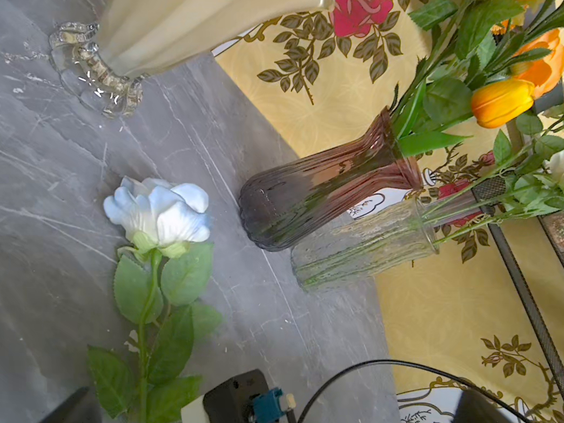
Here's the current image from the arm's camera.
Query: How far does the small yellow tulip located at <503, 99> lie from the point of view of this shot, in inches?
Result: 12
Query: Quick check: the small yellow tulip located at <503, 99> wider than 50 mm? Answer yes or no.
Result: No
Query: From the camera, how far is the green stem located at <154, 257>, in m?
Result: 0.31
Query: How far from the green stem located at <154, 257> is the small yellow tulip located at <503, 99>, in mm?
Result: 316
